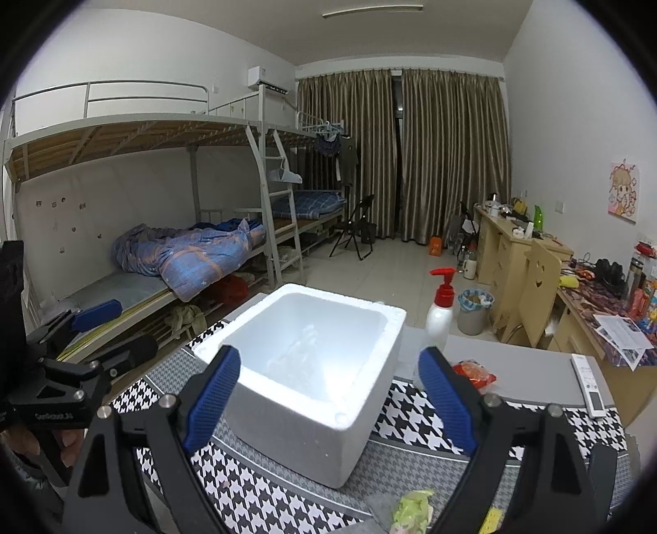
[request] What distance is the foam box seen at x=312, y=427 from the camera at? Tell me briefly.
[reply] Somewhere near 0.17 m.
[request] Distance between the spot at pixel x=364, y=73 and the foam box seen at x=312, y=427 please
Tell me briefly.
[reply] Just about 4.34 m.
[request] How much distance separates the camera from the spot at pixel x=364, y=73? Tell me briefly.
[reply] Somewhere near 2.91 m.
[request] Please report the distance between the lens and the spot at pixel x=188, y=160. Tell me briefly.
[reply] About 2.14 m.
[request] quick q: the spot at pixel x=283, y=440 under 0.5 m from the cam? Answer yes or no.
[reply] Yes
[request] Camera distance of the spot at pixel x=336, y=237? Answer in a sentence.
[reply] The spot at pixel x=336, y=237 sits about 3.77 m away.
